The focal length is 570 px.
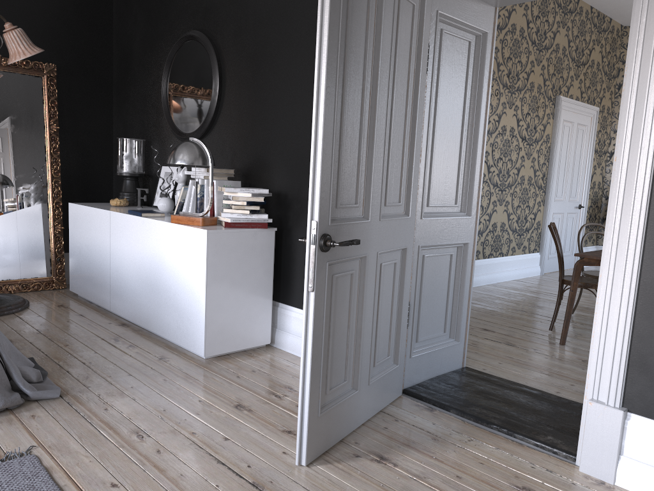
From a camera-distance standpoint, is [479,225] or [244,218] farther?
[479,225]

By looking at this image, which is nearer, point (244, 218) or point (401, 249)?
point (401, 249)

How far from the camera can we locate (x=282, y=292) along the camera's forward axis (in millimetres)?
4131

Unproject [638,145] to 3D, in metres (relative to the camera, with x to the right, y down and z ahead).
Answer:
(1.30, -0.46, 2.36)

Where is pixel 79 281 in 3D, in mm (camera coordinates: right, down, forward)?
(-2284, 228, 5225)

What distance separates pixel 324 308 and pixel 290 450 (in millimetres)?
717

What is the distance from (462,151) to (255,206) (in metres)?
1.41

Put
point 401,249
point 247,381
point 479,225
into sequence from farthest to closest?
point 479,225 → point 247,381 → point 401,249

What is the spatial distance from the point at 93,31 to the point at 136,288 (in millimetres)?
3016

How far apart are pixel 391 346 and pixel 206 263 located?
1309mm

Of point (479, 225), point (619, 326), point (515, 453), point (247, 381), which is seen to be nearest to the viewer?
point (619, 326)

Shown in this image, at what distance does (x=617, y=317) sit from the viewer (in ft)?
8.01

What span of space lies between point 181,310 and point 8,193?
2.61 meters

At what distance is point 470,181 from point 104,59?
13.8ft

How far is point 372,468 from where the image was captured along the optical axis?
2.51 metres

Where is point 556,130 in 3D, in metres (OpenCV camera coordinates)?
(3.21, -1.77, 7.91)

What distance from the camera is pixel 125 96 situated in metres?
5.77

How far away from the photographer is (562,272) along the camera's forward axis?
5.19 m

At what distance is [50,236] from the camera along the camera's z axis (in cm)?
557

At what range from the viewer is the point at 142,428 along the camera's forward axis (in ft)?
9.09

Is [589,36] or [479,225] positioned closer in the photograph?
[479,225]

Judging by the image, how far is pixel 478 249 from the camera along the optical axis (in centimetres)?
703

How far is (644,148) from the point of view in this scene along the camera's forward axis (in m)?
2.32
